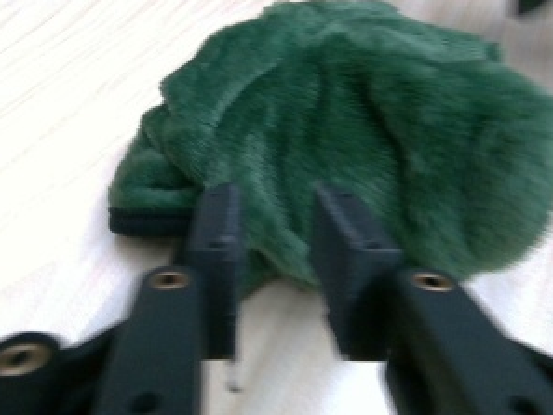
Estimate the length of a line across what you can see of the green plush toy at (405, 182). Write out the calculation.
True span: about 13.2 cm
Endpoints: (169, 78), (536, 240)
Span in pixels = sqrt((536 - 169)^2 + (240 - 78)^2) = 401 px
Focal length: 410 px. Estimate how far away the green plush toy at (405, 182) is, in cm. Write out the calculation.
Distance = focal length * true span / span in pixels = 410 * 13.2 / 401 = 13.5 cm
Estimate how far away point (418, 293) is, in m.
0.067
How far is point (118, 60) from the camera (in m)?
0.230
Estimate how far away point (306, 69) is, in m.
0.144
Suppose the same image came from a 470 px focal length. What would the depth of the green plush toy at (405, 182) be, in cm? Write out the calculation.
Distance = focal length * true span / span in pixels = 470 * 13.2 / 401 = 15.5 cm
